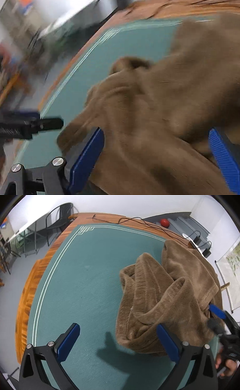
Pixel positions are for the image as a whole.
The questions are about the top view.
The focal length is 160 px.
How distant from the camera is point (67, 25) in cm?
232.4

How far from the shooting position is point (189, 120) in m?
0.16

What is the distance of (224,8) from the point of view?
0.39 m

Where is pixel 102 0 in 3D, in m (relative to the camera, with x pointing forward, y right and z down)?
(2.050, -0.318, -1.394)

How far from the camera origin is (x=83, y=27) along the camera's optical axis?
225.0 centimetres

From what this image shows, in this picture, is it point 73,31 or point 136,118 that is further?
point 73,31

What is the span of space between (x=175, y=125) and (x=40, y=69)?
3284 mm

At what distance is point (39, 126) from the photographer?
0.660 feet

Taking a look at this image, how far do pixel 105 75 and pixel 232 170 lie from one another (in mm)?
392

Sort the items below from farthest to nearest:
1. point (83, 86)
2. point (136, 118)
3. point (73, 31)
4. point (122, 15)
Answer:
point (73, 31) > point (122, 15) > point (83, 86) > point (136, 118)

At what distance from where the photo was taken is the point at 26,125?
0.586ft

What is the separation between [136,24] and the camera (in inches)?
21.59

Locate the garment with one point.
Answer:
(205, 96)

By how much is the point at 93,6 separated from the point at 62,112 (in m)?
2.15

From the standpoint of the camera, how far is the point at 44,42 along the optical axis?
269.2 centimetres

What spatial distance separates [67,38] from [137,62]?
2679mm

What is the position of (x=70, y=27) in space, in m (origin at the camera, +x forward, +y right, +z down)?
(2.343, -0.843, -1.079)
